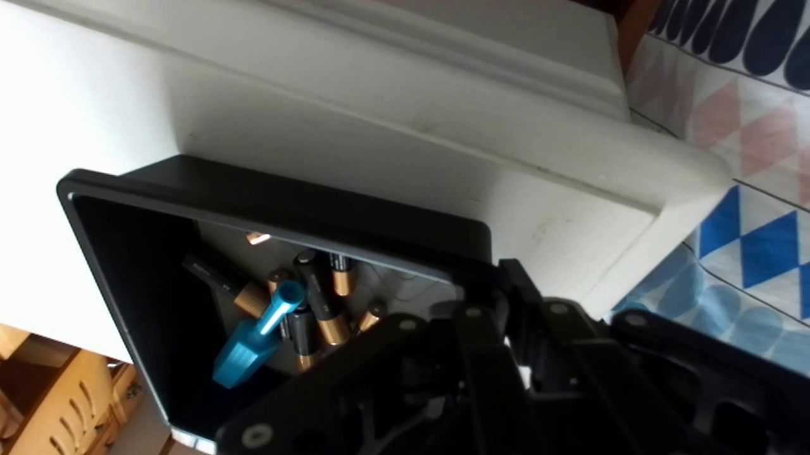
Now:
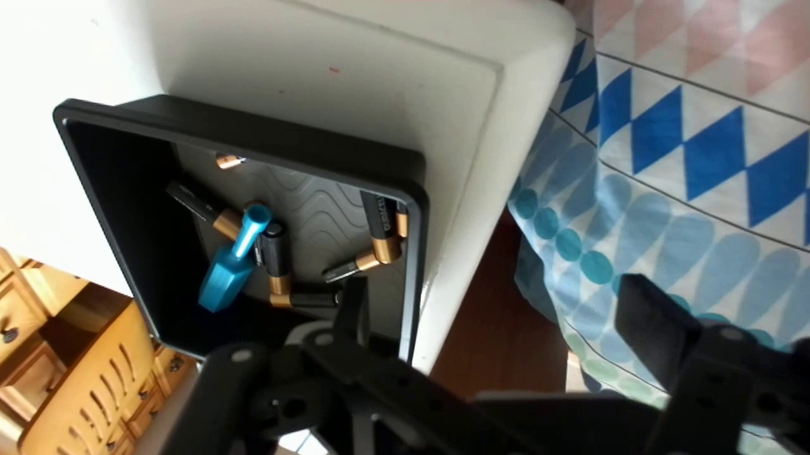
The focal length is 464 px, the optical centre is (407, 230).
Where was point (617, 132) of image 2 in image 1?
[725, 246]
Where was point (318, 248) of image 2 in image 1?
hidden
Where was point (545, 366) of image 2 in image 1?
hidden
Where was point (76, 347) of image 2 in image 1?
[31, 390]
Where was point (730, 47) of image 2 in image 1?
out of view
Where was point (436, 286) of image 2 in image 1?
hidden
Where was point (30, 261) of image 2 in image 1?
out of view
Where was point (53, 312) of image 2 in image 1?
[6, 355]
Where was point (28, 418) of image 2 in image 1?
out of view
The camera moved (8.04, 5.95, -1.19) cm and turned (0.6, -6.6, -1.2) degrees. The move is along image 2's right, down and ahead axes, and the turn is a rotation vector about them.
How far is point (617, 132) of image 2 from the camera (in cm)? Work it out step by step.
Same point in image 1: (725, 246)
Lens distortion: small
Without the rotation = (725, 246) rotated by (-0.6, 6.6, 1.2) degrees = (810, 260)
Shift in x = 810 - 617 = 193 px
Pixels from centre = 810 - 407 = 403 px
Depth = (focal length * move right - pixels from centre * move ahead) / shift = (464 * 8.04 - 403 * (-1.19)) / 193 = (3730.56 - (-479.57)) / 193 = 4210.13 / 193 = 21.8 cm
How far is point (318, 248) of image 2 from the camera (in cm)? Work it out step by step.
Same point in image 1: hidden, so can't triangulate
Depth: about 29.6 cm
